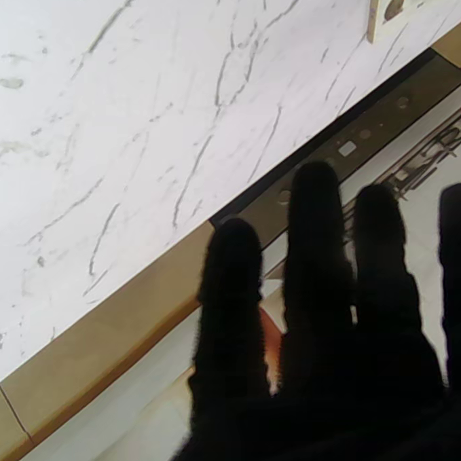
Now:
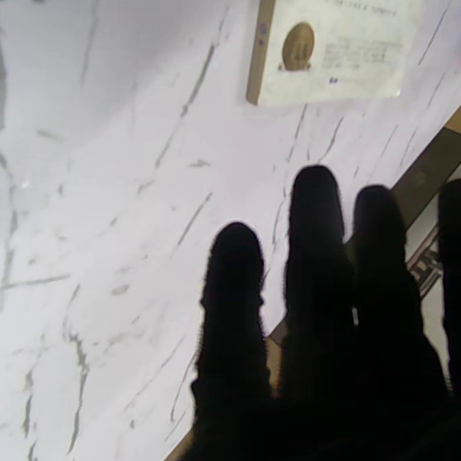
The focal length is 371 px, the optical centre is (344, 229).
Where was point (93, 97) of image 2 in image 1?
out of view
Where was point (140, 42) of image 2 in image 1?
out of view
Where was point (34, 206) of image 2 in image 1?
out of view
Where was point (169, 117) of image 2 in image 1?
out of view
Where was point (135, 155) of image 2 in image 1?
out of view
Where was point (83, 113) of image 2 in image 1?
out of view
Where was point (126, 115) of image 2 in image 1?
out of view
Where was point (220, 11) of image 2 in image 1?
out of view
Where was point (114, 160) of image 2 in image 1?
out of view
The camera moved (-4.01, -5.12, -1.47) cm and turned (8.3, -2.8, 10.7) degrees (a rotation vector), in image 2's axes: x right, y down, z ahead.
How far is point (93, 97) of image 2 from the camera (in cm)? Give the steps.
In image 1: out of view, so can't triangulate
Depth ~ 14.6 cm
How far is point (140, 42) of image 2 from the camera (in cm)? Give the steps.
In image 1: out of view, so can't triangulate
Depth ~ 15.0 cm
